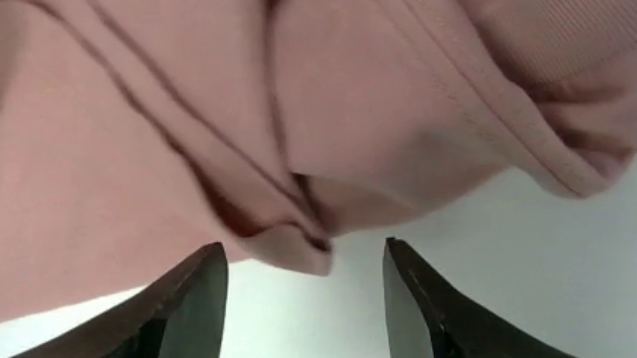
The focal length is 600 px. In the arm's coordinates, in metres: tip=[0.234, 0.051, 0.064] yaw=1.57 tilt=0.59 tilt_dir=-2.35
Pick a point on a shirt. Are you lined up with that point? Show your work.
Shirt: pixel (142, 8)
Going straight down, the gripper lands at: (355, 197)
Gap right in the image ≈ -0.063 m
Gap up in the image ≈ 0.051 m
Image right, in the arm's axes = (cos(yaw), sin(yaw)) = (cos(1.57), sin(1.57)) = (0.001, 1.000)
Image up, in the arm's axes = (-sin(yaw), cos(yaw)) = (-1.000, 0.001)
Move = gap right × image right + gap up × image up = -0.063 × (0.001, 1.000) + 0.051 × (-1.000, 0.001) = (-0.051, -0.063) m
Goal = tip + move = (0.234, 0.051) + (-0.051, -0.063) = (0.183, -0.012) m
Distance to move = √((-0.051)² + (-0.063)²) = 0.081 m
Lined up (within 0.02 m)? 0.081 ≥ 0.02, so no
